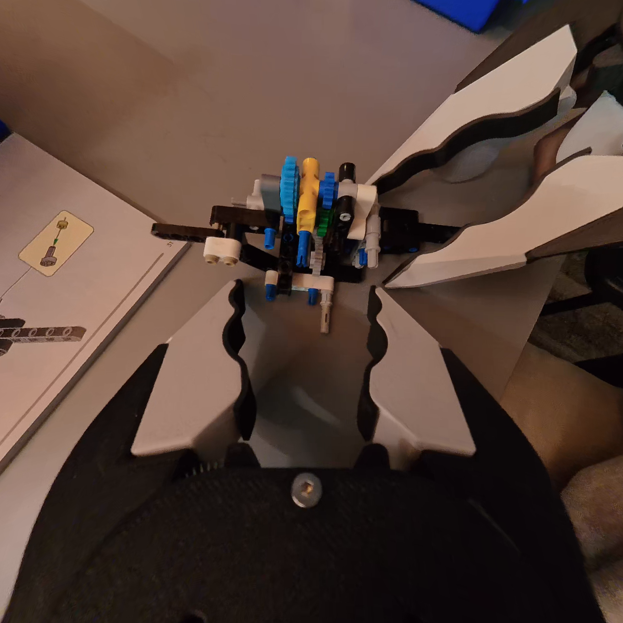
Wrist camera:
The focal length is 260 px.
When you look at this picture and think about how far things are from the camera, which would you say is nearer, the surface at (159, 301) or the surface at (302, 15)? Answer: The surface at (159, 301) is closer.
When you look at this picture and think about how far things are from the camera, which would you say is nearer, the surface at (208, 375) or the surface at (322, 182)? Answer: The surface at (208, 375) is closer.
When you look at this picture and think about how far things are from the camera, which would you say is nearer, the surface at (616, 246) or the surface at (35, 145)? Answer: The surface at (616, 246) is closer.
